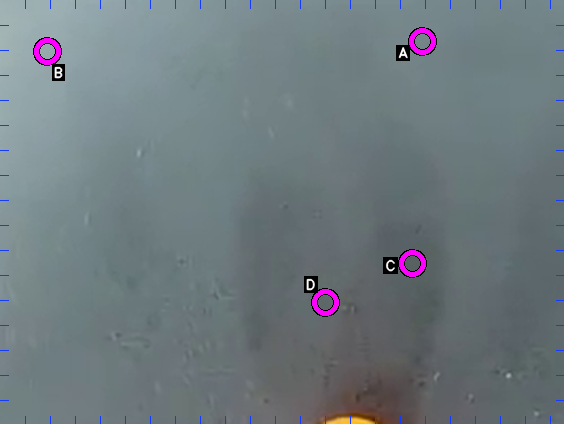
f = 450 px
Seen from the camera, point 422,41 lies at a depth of 0.159m.
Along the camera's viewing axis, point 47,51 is 0.202m out.
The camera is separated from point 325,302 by 0.139m.
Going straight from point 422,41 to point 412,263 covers 0.087m.
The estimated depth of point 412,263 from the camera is 0.137m.
